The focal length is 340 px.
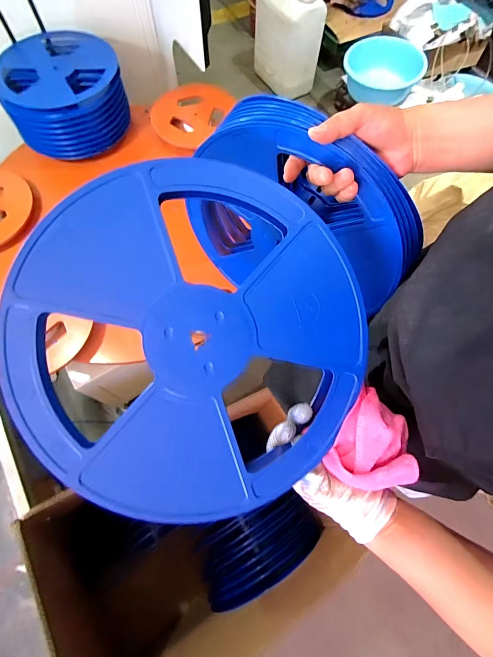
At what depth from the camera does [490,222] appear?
241 millimetres

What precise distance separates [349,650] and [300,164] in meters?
1.383

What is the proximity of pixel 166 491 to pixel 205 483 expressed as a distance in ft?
0.117

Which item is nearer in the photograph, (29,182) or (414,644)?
(29,182)

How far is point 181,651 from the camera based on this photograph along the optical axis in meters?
0.651

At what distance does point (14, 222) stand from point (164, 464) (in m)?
0.880

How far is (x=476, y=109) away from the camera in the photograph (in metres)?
0.319

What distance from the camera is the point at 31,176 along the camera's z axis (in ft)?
3.114

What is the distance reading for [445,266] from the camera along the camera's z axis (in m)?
0.268

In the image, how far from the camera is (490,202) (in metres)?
0.249

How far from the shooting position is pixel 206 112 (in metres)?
1.009

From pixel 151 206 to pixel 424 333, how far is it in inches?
10.15

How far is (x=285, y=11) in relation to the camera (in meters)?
1.389

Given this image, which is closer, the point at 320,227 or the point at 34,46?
the point at 320,227

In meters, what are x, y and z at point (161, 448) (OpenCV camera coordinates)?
(-0.079, 0.111, 0.312)

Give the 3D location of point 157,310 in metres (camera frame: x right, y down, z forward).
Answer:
(-0.081, -0.017, 0.306)

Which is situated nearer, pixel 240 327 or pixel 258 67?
pixel 240 327

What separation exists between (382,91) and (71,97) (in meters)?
1.252

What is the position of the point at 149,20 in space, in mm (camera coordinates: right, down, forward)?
(-293, -926, 1011)

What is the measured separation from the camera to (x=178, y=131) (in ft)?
3.230

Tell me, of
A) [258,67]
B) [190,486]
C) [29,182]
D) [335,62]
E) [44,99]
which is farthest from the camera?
[335,62]

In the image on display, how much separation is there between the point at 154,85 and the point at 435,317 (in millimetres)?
1307

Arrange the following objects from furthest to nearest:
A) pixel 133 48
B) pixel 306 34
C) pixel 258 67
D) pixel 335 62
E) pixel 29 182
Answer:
pixel 335 62 → pixel 258 67 → pixel 306 34 → pixel 133 48 → pixel 29 182
